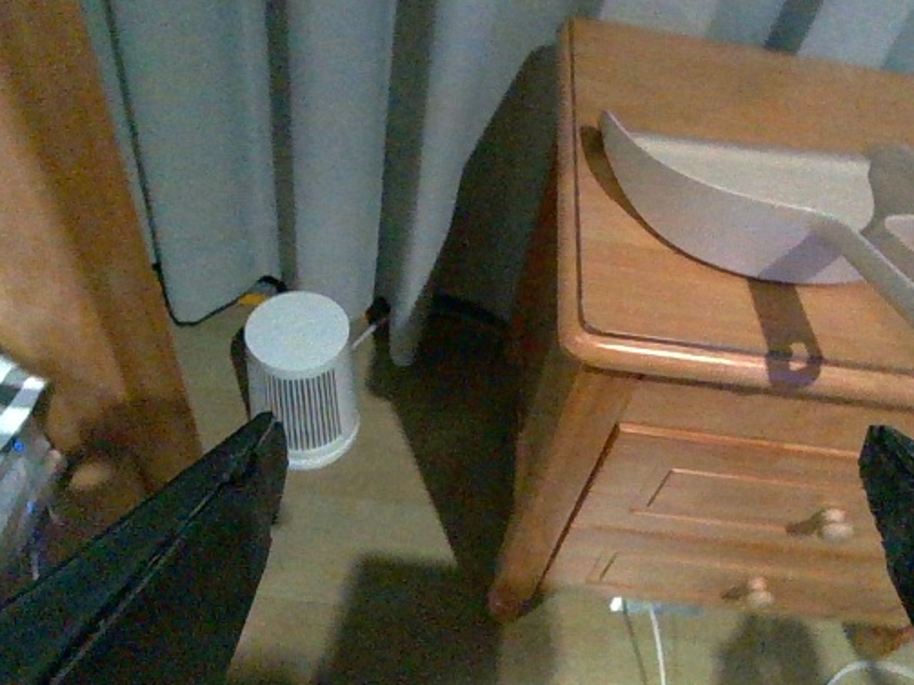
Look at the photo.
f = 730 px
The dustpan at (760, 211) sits 40.9 cm from the camera.
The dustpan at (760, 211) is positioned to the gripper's right.
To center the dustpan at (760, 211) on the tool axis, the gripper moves 13.4 cm to the right and 9.5 cm down.
